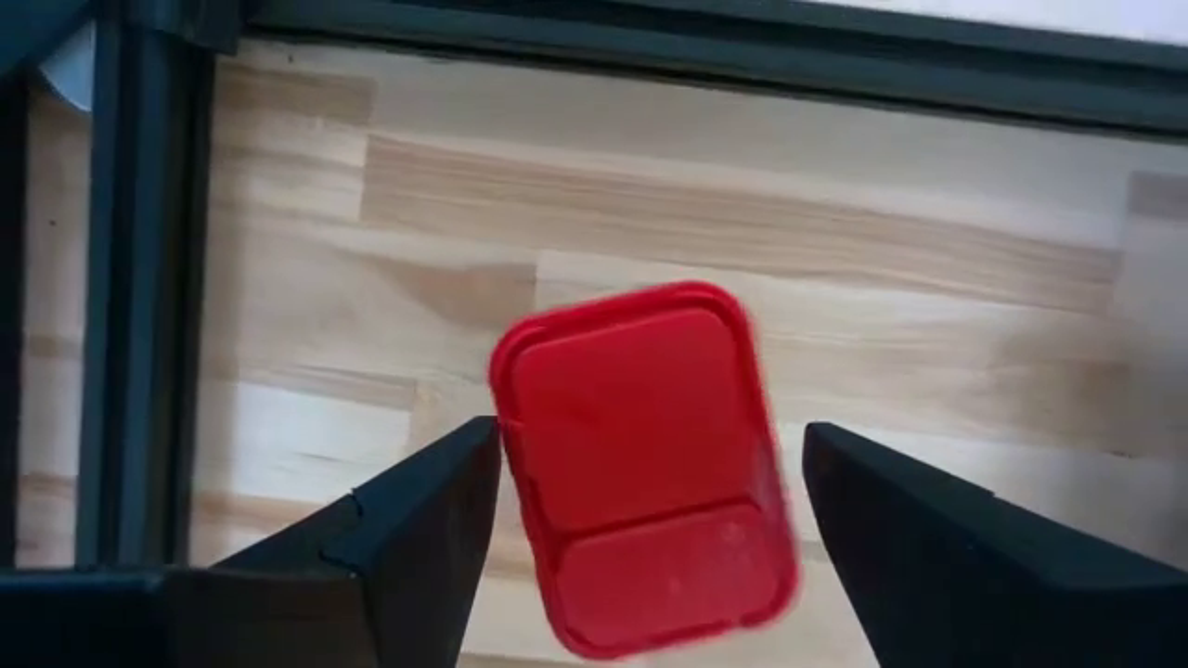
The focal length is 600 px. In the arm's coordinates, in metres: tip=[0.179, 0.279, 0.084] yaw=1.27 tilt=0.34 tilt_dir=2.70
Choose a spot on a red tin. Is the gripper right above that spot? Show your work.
Red tin: pixel (639, 462)
Where the gripper would land: (654, 444)
Error right in the picture: about -0.004 m
Error up in the picture: about -0.002 m
Picture right, in the arm's axes = (cos(yaw), sin(yaw)) = (cos(1.27), sin(1.27)) = (0.296, 0.955)
Picture up, in the arm's axes = (-sin(yaw), cos(yaw)) = (-0.955, 0.296)
Move = error right * picture right + error up * picture up = -0.004 * (0.296, 0.955) + (-0.002) * (-0.955, 0.296) = (0.001, -0.004) m
Goal = tip + move = (0.179, 0.279) + (0.001, -0.004) = (0.180, 0.275) m
Length of the move = sqrt(0.001^2 + (-0.004)^2) = 0.004 m
Lined up (within 0.02 m)? 0.004 < 0.02, so yes
